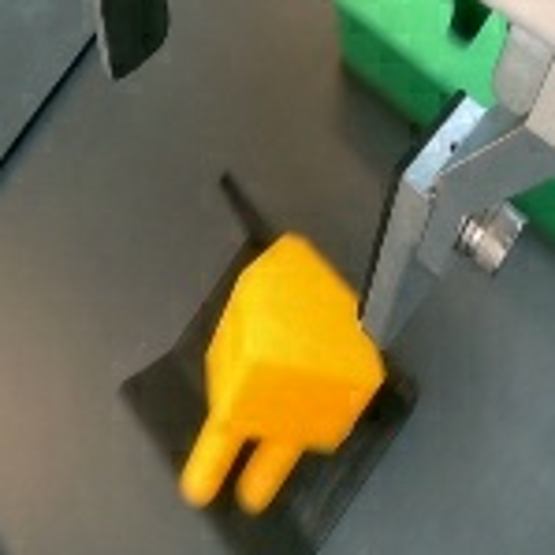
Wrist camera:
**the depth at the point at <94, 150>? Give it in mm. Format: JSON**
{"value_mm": 391}

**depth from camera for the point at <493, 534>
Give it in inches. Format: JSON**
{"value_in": 12.0}

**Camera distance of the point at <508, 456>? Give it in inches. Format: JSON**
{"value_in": 12.3}

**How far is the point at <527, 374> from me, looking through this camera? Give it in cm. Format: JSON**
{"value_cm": 31.7}

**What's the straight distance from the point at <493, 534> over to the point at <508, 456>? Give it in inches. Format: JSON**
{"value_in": 1.2}

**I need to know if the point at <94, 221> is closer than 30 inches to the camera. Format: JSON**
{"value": true}

